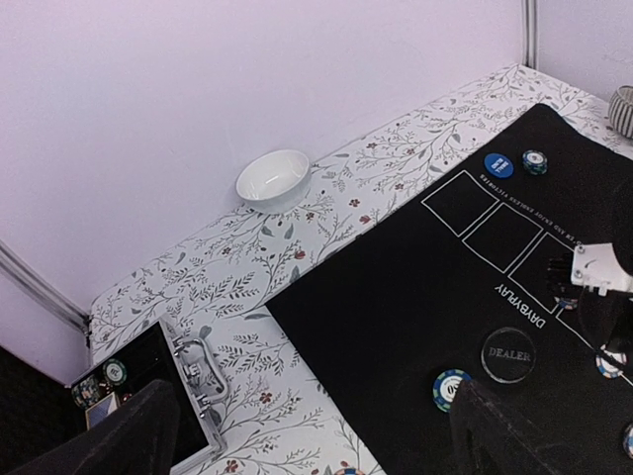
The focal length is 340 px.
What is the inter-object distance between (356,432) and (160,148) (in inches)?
17.93

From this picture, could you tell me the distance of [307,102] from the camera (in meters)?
0.525

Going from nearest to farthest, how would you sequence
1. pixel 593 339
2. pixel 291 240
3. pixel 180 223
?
1. pixel 593 339
2. pixel 291 240
3. pixel 180 223

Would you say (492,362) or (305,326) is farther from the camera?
(305,326)

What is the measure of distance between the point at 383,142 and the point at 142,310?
50.6cm

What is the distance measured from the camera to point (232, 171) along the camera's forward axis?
1.776 feet

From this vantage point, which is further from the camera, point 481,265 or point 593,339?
point 481,265

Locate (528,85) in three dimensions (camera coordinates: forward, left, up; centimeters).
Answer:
(59.5, -47.8, 32.6)

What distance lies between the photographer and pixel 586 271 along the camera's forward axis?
0.201m

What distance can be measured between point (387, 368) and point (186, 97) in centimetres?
43.9

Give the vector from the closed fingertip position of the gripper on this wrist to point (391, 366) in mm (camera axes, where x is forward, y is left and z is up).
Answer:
(237, -82, -89)

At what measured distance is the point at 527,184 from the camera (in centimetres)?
42.9

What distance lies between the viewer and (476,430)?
7.7 centimetres

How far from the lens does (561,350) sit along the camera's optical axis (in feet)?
0.907

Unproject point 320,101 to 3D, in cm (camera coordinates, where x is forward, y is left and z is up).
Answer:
(53.4, -1.3, 21.9)

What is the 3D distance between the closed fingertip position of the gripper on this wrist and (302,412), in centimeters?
27.3

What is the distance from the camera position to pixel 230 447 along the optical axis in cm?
31.6

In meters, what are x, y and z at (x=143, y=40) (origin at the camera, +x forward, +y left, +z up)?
(0.359, 0.225, 0.255)

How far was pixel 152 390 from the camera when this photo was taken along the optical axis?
3.24 inches

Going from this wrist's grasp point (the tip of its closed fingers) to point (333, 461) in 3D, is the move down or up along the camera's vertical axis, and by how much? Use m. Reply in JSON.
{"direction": "down", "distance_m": 0.176}

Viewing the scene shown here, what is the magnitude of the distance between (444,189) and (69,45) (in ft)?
1.823

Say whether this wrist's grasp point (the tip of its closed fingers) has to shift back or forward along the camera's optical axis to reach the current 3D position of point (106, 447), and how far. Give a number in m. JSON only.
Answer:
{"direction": "back", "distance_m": 0.038}

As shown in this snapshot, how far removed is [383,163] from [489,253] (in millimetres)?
243

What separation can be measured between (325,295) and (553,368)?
274 millimetres

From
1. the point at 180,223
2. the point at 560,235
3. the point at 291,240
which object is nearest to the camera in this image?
the point at 560,235

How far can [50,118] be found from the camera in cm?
35.1

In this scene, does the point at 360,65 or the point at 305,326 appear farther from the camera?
the point at 360,65
